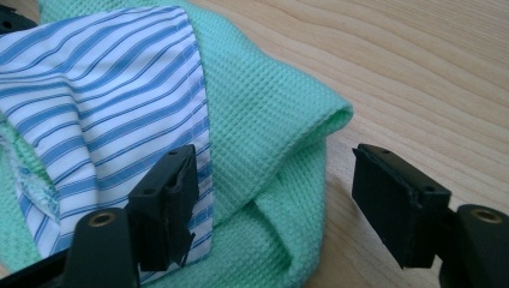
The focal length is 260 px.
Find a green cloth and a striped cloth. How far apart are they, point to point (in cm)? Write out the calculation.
Green cloth: pixel (276, 111), depth ≈ 10.2 cm
Striped cloth: pixel (103, 99), depth ≈ 10.3 cm
Gap in the image plane ≈ 6.9 cm
Depth gap = 10.3 − 10.2 = 0.1 cm
Straight-line distance = √(gap in the image plane² + depth gap²) = √(6.9² + 0.1²) = 6.9 cm
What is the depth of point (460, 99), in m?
0.13
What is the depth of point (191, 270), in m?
0.09
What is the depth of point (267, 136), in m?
0.10
